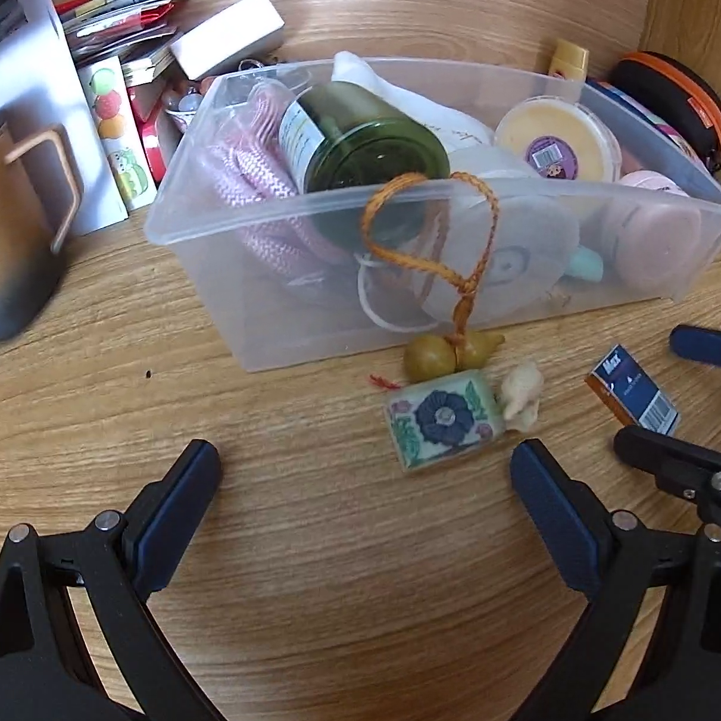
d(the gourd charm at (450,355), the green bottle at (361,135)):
7.8 cm
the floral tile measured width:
2.6 cm
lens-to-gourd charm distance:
12.4 cm
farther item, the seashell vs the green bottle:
The seashell
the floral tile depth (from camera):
11.2 cm
